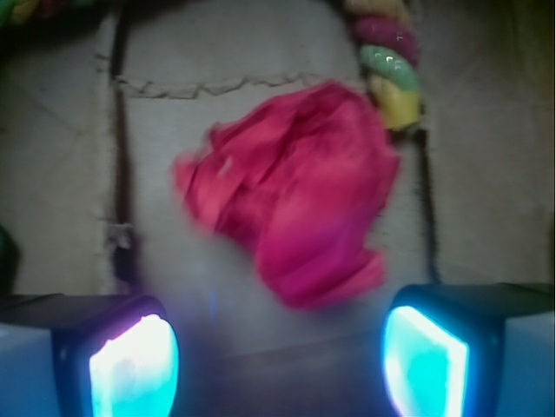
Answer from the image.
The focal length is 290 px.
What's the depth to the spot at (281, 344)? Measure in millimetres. 93 millimetres.
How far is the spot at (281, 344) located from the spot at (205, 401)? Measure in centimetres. Looks like 3.1 centimetres.
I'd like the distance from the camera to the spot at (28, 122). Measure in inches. Approximately 3.6 inches.
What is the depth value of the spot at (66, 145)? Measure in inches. Depth: 3.6 inches.
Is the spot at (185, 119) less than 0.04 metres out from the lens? no
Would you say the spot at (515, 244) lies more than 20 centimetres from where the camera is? no
